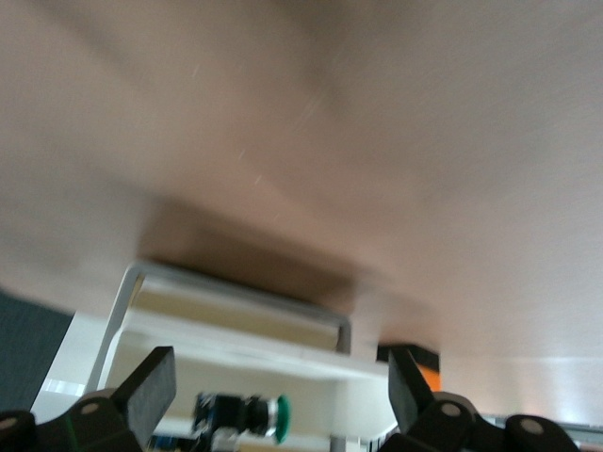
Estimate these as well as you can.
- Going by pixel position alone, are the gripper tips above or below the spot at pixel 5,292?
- below
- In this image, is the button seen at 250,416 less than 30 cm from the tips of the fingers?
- yes
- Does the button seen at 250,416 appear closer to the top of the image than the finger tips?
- no
